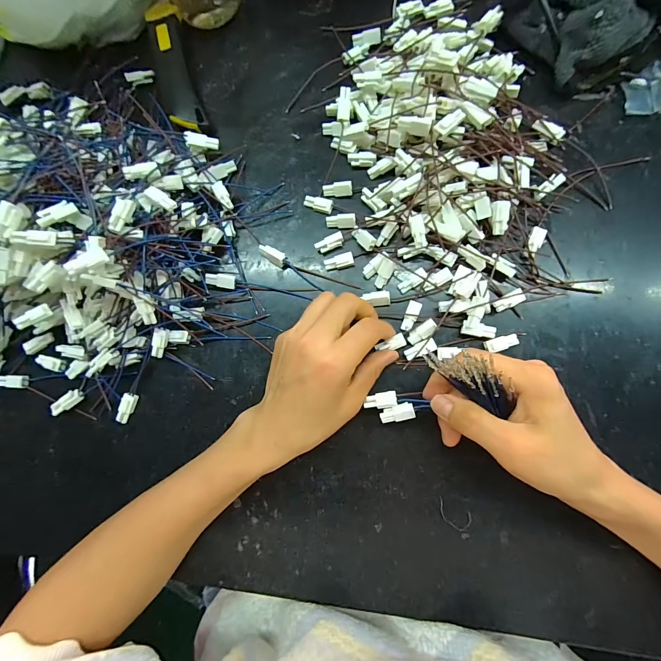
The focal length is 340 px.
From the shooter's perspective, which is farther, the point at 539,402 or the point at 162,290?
the point at 162,290

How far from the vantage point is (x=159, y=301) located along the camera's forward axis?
27.6 centimetres

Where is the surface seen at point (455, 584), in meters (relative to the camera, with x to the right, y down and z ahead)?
(0.095, 0.192, 0.252)

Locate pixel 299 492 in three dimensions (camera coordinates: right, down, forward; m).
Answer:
(-0.025, 0.130, 0.271)

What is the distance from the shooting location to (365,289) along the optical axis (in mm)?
285

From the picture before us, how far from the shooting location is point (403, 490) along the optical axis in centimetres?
26.3

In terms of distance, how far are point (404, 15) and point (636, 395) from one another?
37.7 centimetres

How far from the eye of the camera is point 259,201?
1.008ft

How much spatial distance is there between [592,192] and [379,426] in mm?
260

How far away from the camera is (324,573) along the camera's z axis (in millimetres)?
263

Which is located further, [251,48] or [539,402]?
[251,48]

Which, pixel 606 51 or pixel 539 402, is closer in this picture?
pixel 539 402

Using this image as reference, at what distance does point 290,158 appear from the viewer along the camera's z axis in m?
0.310

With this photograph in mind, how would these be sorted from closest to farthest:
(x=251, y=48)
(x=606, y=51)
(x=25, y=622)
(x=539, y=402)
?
(x=539, y=402) < (x=25, y=622) < (x=606, y=51) < (x=251, y=48)

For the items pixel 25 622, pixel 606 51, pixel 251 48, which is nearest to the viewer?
pixel 25 622

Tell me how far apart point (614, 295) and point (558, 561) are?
20.9 centimetres

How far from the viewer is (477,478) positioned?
0.257 metres

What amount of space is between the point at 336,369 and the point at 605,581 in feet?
0.832

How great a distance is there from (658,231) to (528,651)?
0.332 meters

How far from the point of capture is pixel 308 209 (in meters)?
0.300

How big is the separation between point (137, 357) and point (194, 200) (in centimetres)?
14.5

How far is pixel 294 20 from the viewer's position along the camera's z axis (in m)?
0.329

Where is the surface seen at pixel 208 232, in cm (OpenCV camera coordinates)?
(-10.4, -8.3, 28.9)
